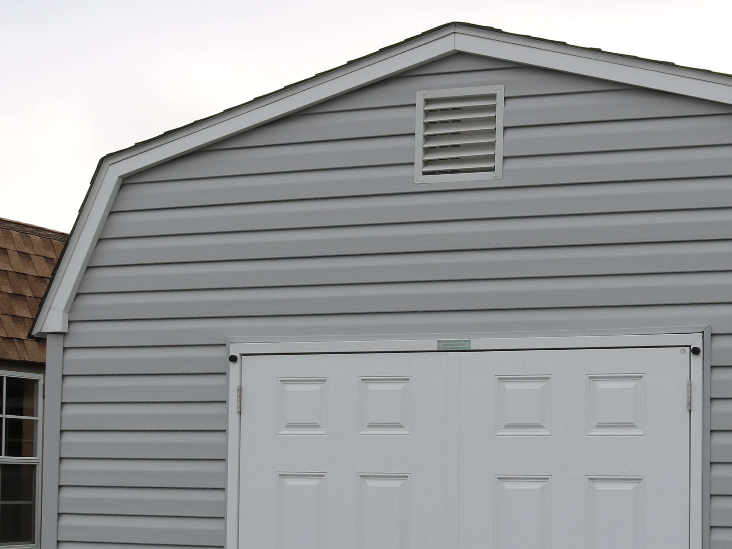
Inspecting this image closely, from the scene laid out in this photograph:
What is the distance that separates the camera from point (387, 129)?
5.49 metres

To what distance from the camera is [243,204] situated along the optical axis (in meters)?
5.74

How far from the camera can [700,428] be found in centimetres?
467

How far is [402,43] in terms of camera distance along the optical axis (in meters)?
5.46

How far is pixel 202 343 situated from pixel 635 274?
79.4 inches

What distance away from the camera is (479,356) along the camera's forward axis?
5127 mm

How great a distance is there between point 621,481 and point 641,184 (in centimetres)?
121

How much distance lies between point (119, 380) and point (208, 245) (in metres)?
0.76

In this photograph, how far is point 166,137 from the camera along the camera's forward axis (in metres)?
5.90

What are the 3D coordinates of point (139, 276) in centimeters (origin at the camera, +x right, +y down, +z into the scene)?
(-102, 2, 592)

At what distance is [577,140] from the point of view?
510 centimetres

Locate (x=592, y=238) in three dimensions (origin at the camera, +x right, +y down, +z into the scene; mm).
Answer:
(929, -151, 5007)

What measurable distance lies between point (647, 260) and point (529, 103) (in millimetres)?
859

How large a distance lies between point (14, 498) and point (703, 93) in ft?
16.8

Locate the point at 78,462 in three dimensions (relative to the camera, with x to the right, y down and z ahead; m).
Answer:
(-1.32, 0.88, 5.94)

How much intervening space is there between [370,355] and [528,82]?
1.35 metres

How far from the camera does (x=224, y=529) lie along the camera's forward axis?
5.55 m

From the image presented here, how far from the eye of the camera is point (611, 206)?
499 cm
